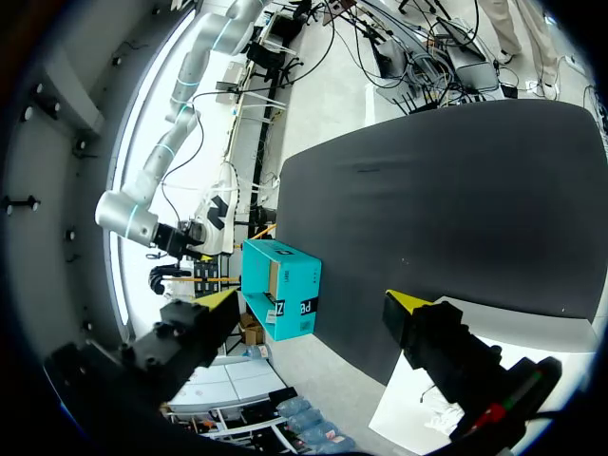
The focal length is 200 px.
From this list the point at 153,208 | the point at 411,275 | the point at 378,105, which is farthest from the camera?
the point at 153,208

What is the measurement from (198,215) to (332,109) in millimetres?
1891

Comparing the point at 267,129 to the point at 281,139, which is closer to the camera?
the point at 281,139

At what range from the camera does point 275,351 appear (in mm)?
2653

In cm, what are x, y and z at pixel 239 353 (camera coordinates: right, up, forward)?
(-123.3, -233.9, 287.8)

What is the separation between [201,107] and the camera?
269.0 centimetres

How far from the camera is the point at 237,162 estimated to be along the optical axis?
3.253m

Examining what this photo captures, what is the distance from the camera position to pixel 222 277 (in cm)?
269.0

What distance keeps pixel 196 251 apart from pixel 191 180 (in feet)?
9.279

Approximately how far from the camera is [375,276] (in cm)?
47.0

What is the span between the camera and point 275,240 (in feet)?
3.048

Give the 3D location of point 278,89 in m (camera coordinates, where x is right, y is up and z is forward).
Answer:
(-0.571, 2.558, 3.187)

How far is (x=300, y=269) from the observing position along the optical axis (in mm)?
607

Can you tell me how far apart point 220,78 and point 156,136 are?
160.4cm

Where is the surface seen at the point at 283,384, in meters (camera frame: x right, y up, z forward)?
(-0.391, -2.504, 2.353)

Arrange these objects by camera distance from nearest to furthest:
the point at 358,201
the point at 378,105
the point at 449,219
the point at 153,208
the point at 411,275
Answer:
the point at 449,219 → the point at 411,275 → the point at 358,201 → the point at 378,105 → the point at 153,208

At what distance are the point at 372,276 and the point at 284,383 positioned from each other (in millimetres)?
3092

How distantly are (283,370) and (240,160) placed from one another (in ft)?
11.765

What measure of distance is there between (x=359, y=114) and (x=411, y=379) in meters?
1.838

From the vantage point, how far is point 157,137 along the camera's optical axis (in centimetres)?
236.0

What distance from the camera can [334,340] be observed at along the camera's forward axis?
0.566m

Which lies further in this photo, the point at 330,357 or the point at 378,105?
the point at 330,357

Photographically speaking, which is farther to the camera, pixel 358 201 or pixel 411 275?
pixel 358 201
